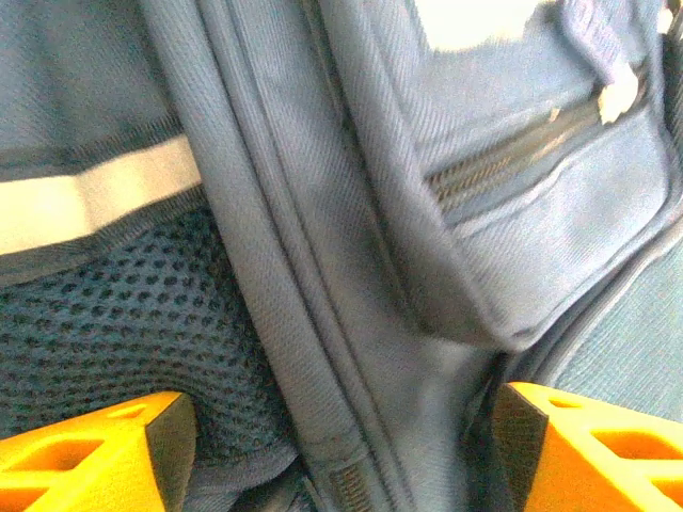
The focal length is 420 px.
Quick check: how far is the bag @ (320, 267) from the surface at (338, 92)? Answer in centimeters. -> Approximately 3.4 centimeters.
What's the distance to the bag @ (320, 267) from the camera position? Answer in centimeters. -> Approximately 8.4 centimeters.
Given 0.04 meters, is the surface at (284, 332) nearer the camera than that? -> No.
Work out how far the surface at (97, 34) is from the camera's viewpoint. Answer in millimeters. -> Approximately 79 millimeters.
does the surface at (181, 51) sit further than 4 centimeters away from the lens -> Yes.
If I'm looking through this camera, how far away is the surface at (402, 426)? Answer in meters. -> Approximately 0.098 meters.
